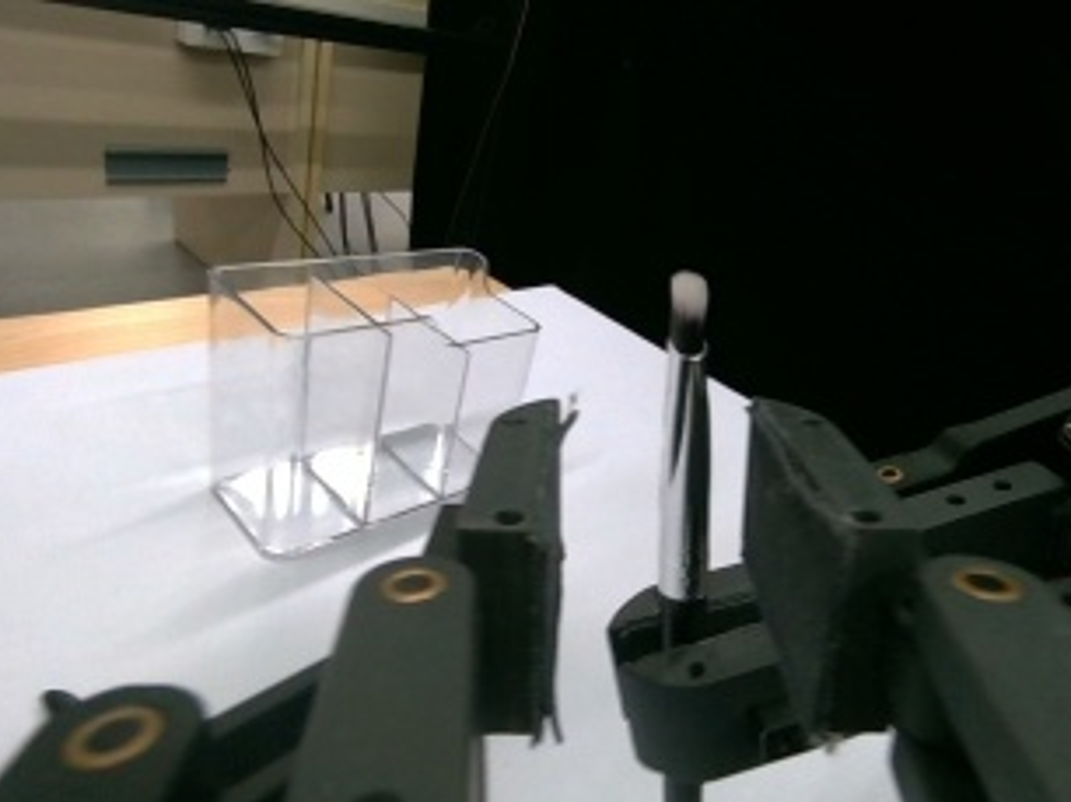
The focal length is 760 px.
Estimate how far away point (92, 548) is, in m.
0.28
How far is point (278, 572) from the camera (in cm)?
29.7
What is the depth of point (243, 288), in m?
0.29
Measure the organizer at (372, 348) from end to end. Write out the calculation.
Physical span ≈ 13.4 cm
Opposite edges: (210, 414), (524, 390)
Apparent span = √((524 − 210)² + (414 − 390)²) = 315 px
